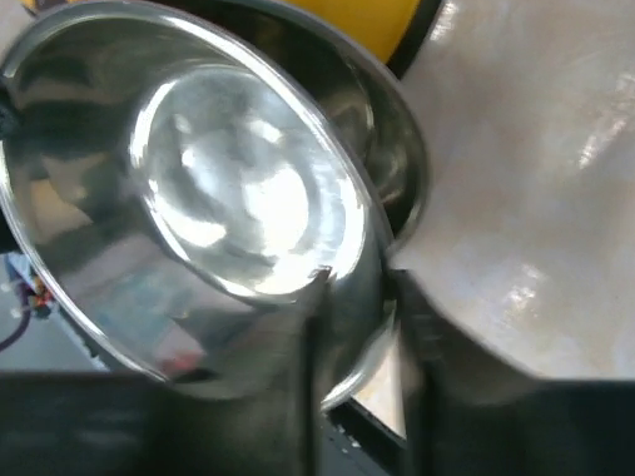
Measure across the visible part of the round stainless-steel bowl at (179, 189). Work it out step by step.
Physical span ≈ 13.4 cm
Opposite edges: (20, 36), (365, 381)
Apparent span = √((365 − 20)² + (381 − 36)²) = 488 px
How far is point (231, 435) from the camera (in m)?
0.048
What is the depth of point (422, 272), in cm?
20.6
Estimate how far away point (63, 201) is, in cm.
16.9
